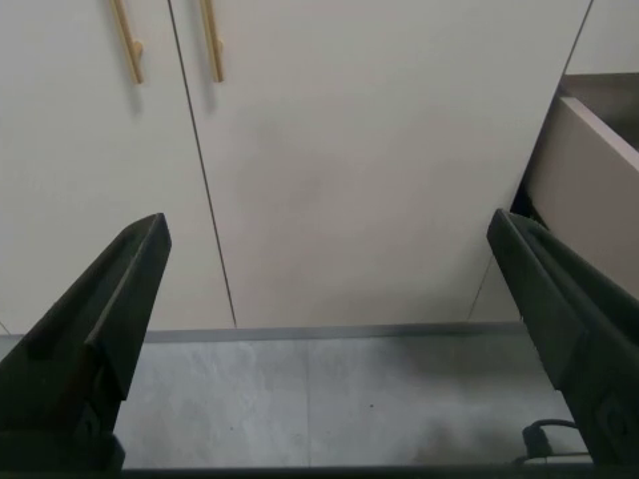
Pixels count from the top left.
Let me know whether the cabinet doors at pixel (340, 159) is farther from the camera than 300 mm. Reply YES or NO. Answer: YES
Tell me the distance from the viewpoint to the spot at (561, 201). A rough figure will do. Answer: I'd say 524 mm.
Where along the depth axis is the spot at (265, 112), counting from the camera? A rough figure will do. Answer: It's 474 mm away.
The spot at (627, 37) further away than the spot at (127, 209)? Reply YES or NO. Answer: NO
